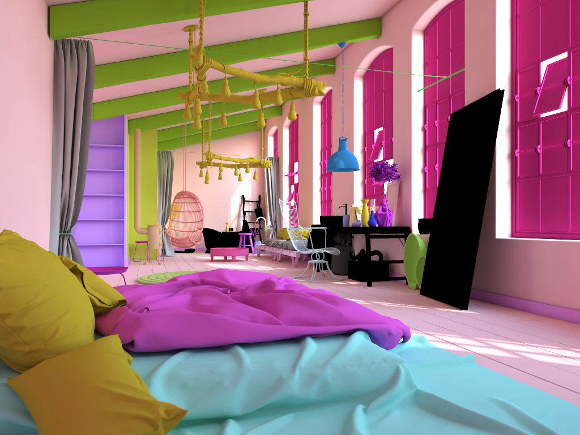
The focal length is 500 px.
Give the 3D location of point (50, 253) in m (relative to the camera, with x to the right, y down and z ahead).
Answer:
(-1.24, 0.16, 2.60)

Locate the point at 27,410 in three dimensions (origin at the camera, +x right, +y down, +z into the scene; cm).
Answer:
(-103, 74, 198)

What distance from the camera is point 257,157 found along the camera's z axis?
15.9 m

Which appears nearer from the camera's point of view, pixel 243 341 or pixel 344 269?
pixel 243 341

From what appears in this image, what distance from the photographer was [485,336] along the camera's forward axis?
12.5 feet

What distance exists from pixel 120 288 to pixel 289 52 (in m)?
5.22

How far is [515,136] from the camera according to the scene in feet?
17.6

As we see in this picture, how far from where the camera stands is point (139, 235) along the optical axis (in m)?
11.8

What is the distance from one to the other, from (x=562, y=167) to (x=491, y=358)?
8.12 feet

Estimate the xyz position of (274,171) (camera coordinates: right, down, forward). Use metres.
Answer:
(-0.44, -1.45, 14.04)

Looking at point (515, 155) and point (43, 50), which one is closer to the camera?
point (43, 50)

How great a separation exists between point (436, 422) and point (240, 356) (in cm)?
92

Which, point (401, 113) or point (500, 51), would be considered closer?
point (500, 51)

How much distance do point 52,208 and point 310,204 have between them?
7.06 m

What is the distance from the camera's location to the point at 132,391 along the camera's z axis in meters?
1.83

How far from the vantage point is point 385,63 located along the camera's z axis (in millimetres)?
8308

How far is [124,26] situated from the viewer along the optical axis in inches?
199

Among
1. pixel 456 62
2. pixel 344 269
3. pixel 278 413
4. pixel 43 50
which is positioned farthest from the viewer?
pixel 344 269

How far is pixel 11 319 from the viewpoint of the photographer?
2.07 m

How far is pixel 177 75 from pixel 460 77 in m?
4.51

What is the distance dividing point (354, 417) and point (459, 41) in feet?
18.3

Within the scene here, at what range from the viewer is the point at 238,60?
733 centimetres

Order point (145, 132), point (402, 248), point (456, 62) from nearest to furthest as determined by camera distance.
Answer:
point (456, 62) → point (402, 248) → point (145, 132)
